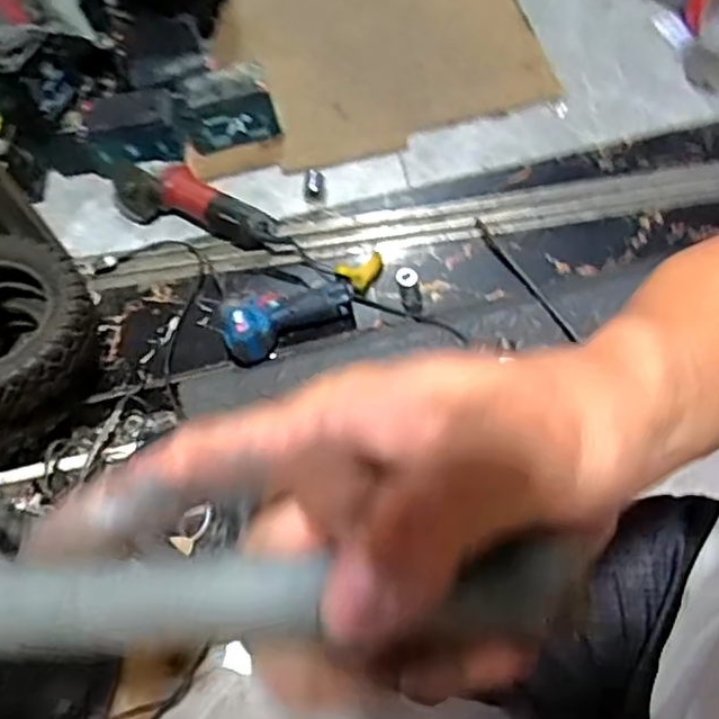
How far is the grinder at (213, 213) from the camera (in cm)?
118.3
